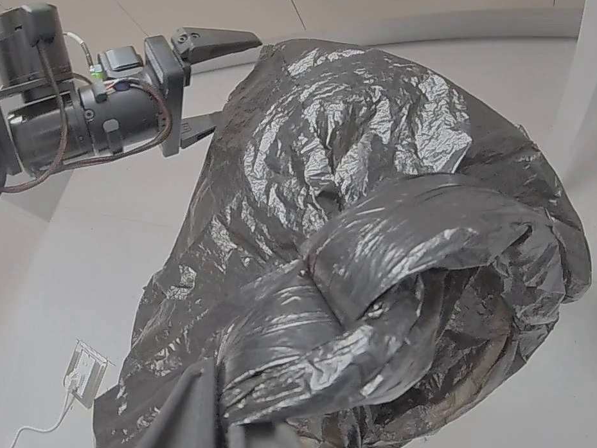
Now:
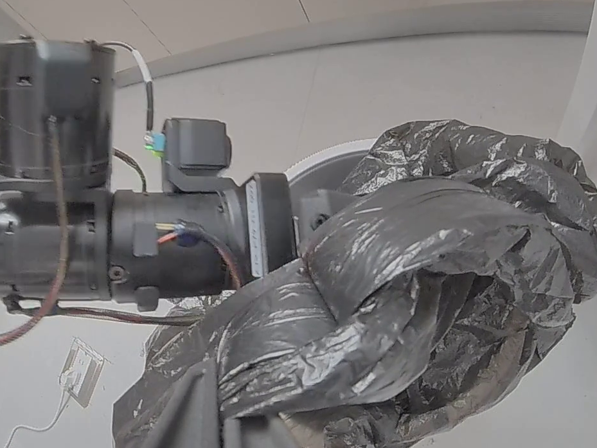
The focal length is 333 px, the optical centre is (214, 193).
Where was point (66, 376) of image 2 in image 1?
[70, 378]
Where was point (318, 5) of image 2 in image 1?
[314, 13]
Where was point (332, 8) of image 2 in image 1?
[328, 16]
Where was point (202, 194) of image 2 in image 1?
moved
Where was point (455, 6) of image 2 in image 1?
[450, 13]
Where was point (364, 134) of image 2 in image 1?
hidden
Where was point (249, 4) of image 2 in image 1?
[246, 12]
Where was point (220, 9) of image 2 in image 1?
[217, 17]
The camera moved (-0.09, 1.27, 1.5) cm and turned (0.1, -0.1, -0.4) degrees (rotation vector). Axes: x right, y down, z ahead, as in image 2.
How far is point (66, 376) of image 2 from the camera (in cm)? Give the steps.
Match in image 1: (70, 378)
Lens distortion: too large to triangulate
Depth ≈ 66.0 cm
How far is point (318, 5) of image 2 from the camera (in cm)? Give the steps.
Match in image 1: (314, 13)
Lens distortion: too large to triangulate
Depth ≈ 55.4 cm
